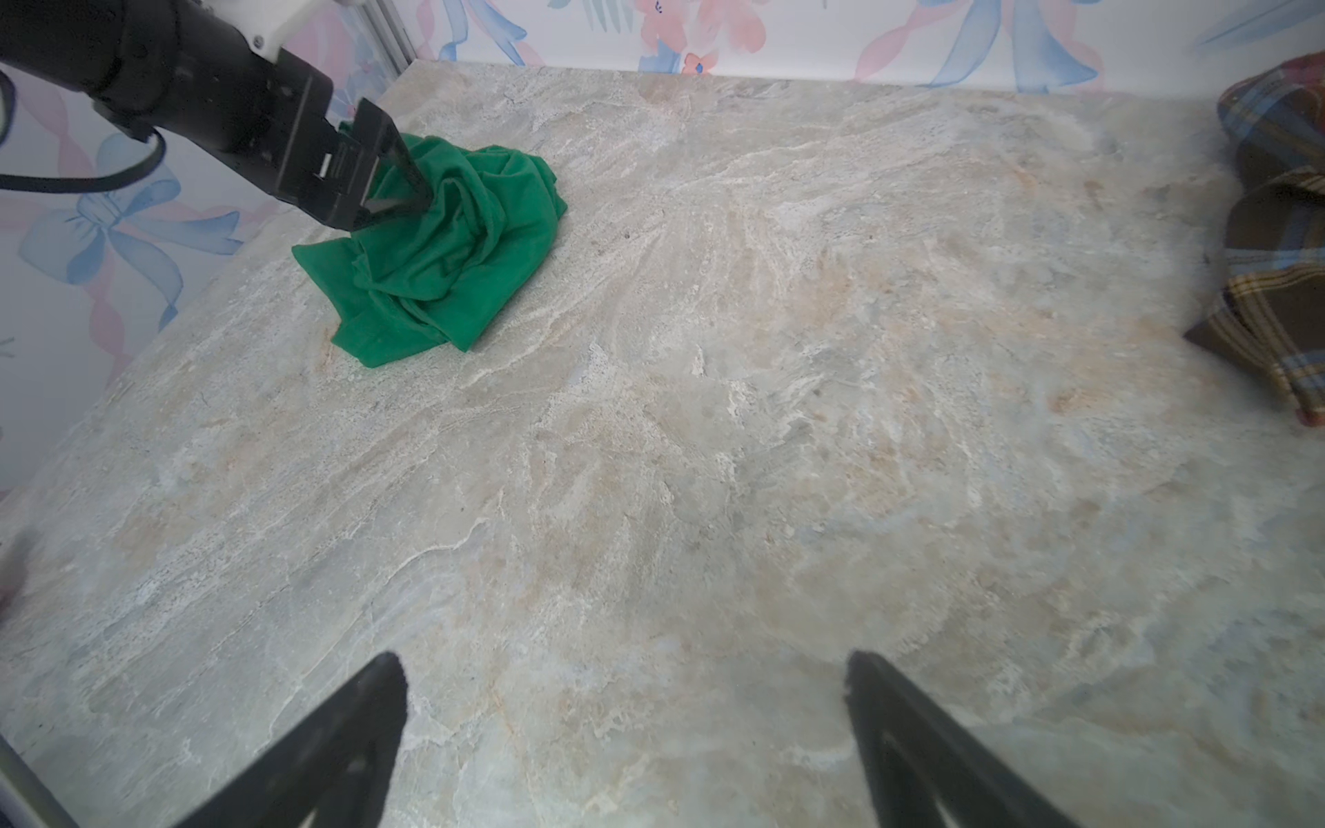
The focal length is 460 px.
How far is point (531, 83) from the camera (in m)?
0.539
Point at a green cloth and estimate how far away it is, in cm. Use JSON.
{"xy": [421, 277], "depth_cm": 34.6}
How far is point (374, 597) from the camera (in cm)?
28.6
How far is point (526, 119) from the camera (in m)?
0.505
